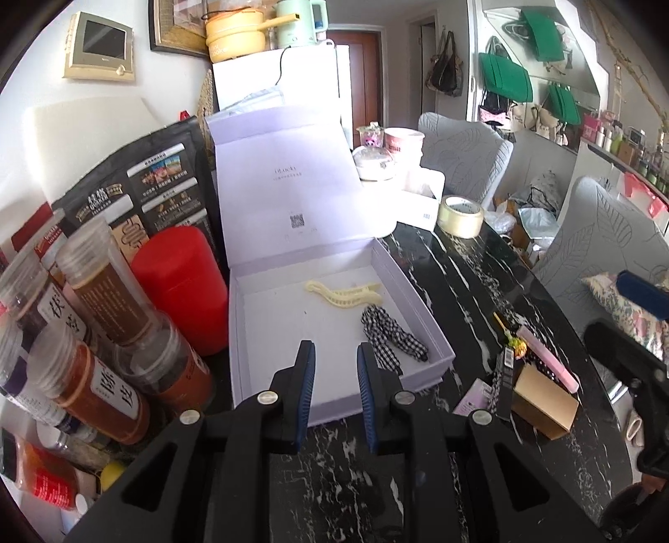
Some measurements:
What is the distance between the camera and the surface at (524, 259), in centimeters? around 140.1 cm
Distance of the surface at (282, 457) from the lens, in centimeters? around 21.6 cm
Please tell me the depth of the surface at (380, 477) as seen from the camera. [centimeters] around 19.7 cm
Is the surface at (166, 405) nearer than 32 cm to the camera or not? yes
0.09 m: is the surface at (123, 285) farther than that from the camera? yes
